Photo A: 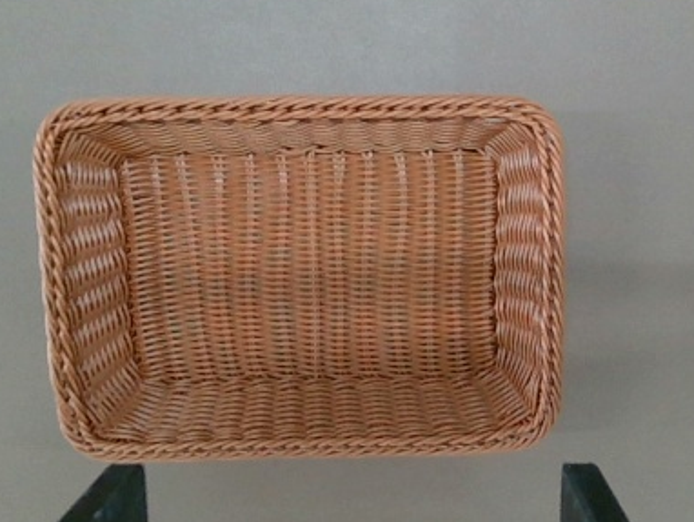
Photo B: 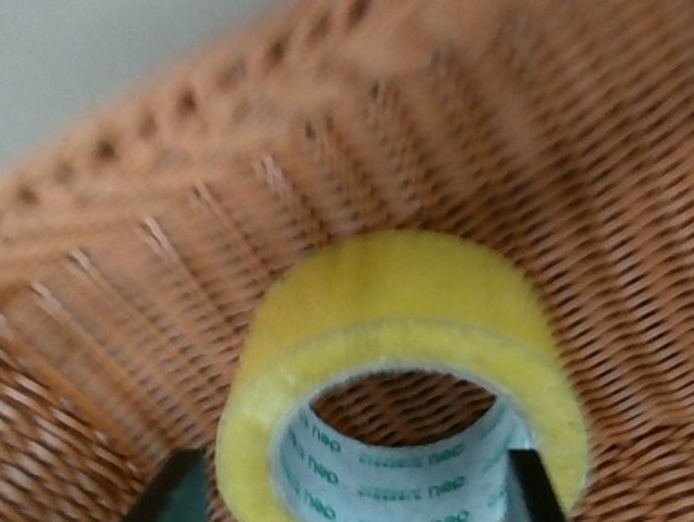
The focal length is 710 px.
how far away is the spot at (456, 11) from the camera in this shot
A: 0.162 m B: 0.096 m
A
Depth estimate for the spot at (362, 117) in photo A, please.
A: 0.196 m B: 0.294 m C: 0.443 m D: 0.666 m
C
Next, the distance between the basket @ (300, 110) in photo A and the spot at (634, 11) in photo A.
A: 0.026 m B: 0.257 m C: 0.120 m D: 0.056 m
B
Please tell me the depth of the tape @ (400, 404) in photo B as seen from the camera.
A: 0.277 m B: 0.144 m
A
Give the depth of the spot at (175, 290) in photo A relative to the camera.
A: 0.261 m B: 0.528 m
B
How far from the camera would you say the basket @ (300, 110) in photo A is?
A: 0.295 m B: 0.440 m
B
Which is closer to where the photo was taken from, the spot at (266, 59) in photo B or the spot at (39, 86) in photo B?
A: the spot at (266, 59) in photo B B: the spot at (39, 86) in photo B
A
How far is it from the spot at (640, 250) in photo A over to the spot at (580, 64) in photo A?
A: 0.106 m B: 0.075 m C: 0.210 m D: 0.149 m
D
